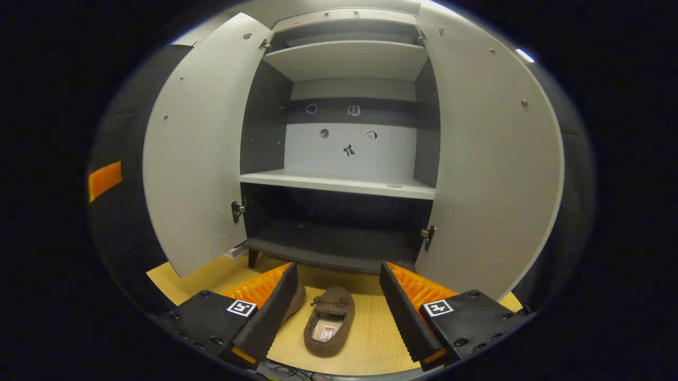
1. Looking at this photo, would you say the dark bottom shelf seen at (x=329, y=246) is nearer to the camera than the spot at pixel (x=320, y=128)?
yes
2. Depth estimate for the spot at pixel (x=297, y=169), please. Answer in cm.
68.6 centimeters
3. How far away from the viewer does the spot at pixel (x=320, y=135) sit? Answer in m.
0.637 meters
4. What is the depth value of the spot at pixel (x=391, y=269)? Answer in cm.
12.5 centimeters
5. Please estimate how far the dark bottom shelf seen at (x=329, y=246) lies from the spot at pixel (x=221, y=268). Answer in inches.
14.8 inches
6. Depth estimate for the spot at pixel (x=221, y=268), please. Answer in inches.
15.6 inches
